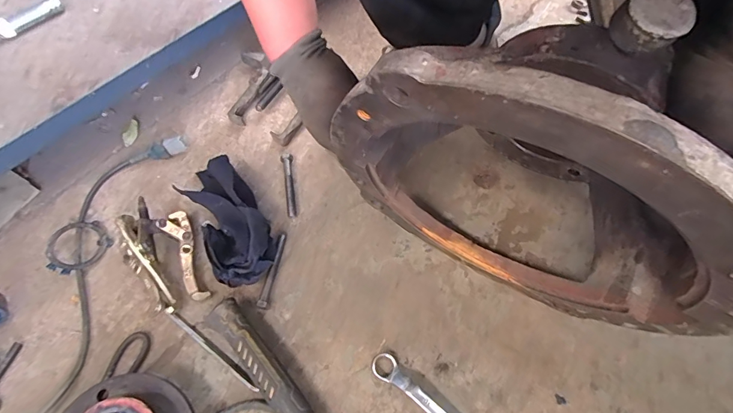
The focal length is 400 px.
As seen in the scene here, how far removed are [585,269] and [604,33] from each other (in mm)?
297

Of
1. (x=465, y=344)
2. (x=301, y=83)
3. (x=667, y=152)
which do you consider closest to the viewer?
(x=667, y=152)

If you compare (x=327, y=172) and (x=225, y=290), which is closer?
(x=225, y=290)

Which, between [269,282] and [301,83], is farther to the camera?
[269,282]

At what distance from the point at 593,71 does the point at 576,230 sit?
0.276m

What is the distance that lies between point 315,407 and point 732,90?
1.474ft

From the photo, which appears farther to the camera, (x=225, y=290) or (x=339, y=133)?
(x=225, y=290)

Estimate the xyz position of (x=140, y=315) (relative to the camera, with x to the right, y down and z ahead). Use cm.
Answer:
(-27.3, 13.1, 47.9)

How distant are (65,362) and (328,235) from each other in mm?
339

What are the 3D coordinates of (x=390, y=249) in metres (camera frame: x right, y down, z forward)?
(0.031, 0.055, 0.519)

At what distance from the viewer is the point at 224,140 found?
60.1 cm

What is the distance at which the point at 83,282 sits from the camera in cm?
50.0

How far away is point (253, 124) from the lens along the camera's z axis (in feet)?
2.018

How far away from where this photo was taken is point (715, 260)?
0.232 meters

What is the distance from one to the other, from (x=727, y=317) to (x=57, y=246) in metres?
0.684

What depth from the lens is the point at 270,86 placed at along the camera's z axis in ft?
2.081

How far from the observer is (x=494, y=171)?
570mm

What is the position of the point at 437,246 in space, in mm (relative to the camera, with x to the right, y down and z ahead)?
(85, 48, 487)

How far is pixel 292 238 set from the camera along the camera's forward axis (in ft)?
1.732

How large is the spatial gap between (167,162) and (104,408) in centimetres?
32.6

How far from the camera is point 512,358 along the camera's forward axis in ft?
1.490

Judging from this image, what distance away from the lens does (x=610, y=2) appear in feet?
1.837

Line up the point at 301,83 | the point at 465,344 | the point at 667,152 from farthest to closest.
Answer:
the point at 465,344 > the point at 301,83 > the point at 667,152
